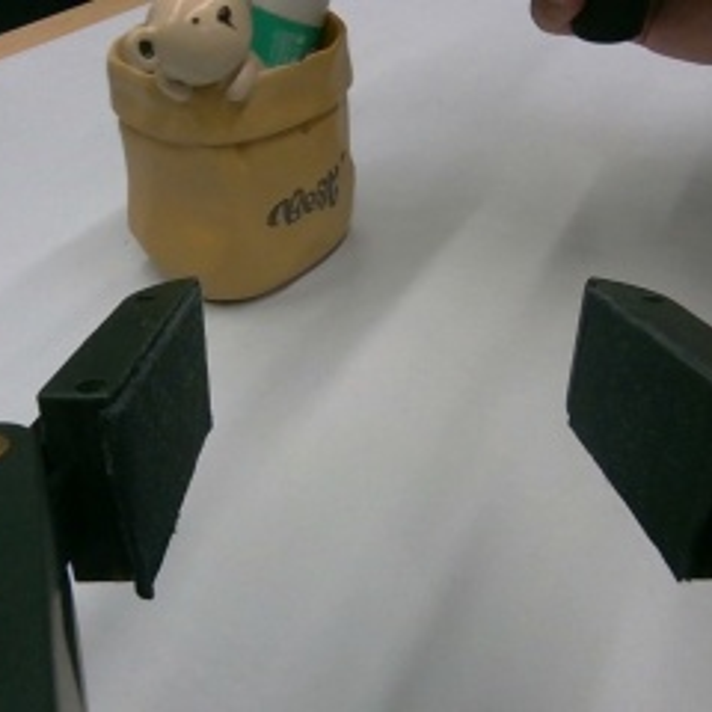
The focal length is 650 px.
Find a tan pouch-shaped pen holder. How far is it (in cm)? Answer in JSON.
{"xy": [238, 167], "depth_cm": 19.8}
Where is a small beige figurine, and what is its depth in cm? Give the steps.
Position in the image: (188, 45)
Endpoints: (123, 50), (250, 50)
Apparent size = 250 − 123 = 127 px
Physical size ≈ 3.3 cm
Distance from the camera = focal length × physical size / apparent size = 650 × 3.3 / 127 = 16.9 cm
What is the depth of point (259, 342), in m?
0.220
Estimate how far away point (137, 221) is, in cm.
22.6
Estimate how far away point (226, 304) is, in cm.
23.4
